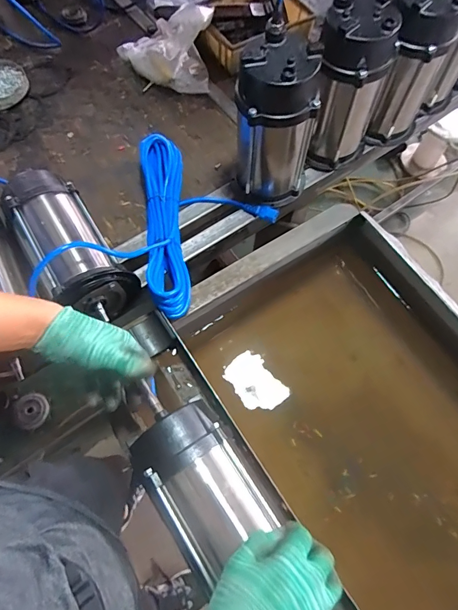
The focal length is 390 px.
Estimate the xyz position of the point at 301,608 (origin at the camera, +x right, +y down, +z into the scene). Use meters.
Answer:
(0.068, 0.285, 0.362)

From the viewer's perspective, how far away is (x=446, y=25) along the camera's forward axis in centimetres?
58.3

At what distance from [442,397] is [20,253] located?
810mm

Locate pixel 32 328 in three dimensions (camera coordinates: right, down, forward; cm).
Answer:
(-21.7, 2.5, 42.5)

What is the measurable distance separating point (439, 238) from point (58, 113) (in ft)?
4.808

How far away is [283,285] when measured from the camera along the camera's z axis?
853 mm

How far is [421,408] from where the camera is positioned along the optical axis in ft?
2.515

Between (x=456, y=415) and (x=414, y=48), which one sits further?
(x=456, y=415)

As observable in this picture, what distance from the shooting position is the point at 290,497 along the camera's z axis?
722mm

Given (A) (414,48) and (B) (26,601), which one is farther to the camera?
(A) (414,48)

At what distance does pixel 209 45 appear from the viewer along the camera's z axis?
0.839 metres

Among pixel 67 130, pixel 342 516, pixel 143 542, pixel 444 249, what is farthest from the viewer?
pixel 444 249

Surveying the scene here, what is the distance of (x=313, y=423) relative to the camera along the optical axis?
0.791 m

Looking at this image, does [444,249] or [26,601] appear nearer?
[26,601]

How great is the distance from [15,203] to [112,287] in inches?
7.84

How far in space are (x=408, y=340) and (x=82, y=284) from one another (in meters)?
0.657

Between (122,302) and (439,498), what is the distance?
0.668 m

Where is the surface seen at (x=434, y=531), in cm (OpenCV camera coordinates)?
(36.6, 40.3, 68.9)

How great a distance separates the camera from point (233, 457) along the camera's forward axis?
46.7 centimetres

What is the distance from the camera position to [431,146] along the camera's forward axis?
1687 millimetres

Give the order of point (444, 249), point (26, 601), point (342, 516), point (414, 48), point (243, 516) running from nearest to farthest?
1. point (26, 601)
2. point (243, 516)
3. point (414, 48)
4. point (342, 516)
5. point (444, 249)

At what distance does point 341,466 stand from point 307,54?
70.0 centimetres

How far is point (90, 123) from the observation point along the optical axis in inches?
32.10
